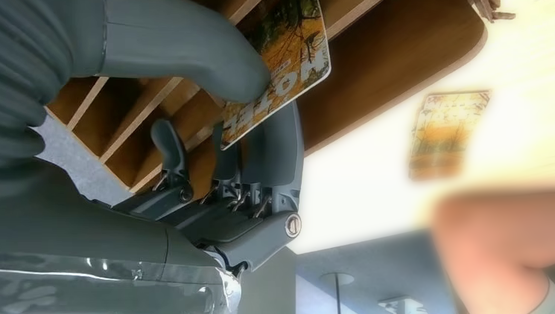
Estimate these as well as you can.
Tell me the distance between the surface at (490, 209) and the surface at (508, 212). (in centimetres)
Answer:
Approximately 1.5 cm.
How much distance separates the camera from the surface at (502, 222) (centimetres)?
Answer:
Approximately 30.3 cm.
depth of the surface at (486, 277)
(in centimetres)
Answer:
Approximately 30.2 cm.
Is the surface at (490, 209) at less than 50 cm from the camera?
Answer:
Yes.
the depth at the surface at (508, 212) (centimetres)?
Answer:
Approximately 30.8 cm.
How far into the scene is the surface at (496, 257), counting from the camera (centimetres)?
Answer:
Approximately 30.0 cm.
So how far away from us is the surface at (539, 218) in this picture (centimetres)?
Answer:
Approximately 29.7 cm.
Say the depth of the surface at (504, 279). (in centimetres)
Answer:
Approximately 29.6 cm.
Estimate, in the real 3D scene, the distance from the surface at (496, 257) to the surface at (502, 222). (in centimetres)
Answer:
Approximately 3.4 cm.
